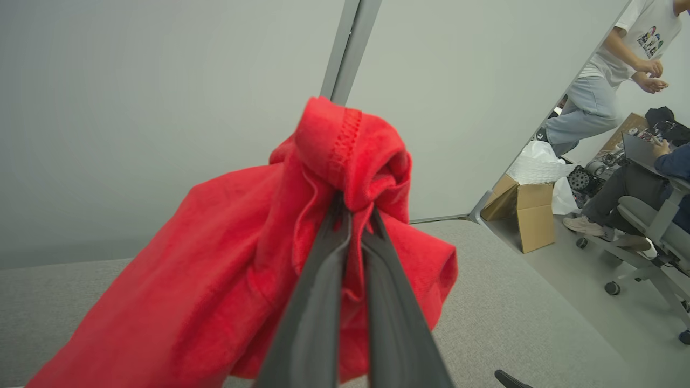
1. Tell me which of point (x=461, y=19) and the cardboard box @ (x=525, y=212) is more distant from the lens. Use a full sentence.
Between point (x=461, y=19) and the cardboard box @ (x=525, y=212), the greater distance from the camera belongs to the cardboard box @ (x=525, y=212).
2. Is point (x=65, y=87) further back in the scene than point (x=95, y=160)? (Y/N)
N
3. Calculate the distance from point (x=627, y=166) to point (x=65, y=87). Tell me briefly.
Straight-line distance, point (x=627, y=166) to point (x=65, y=87): 215.4 cm.
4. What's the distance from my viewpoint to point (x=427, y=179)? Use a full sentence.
The estimated depth of point (x=427, y=179) from the camera is 83.5 cm.
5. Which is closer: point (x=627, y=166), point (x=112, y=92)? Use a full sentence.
Comparing how far point (x=627, y=166) and point (x=112, y=92) are from the camera, the nearer is point (x=112, y=92).
